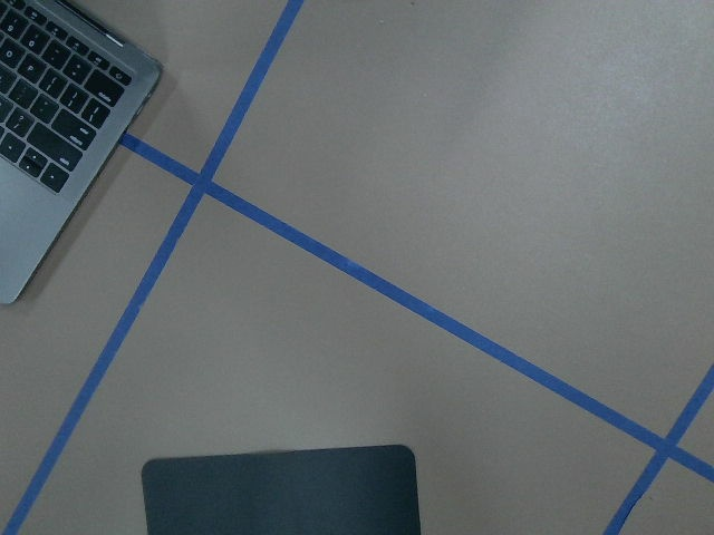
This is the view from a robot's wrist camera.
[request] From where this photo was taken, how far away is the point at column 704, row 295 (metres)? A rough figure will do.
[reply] The camera is 0.37m from the point at column 704, row 295.
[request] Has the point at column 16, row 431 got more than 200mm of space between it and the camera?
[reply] yes
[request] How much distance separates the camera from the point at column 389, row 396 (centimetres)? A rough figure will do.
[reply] Depth: 38cm.
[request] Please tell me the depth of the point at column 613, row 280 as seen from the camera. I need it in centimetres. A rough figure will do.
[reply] It's about 37cm away.
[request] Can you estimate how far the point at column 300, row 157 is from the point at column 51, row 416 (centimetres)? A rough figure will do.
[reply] roughly 28cm
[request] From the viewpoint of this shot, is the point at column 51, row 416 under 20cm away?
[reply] no
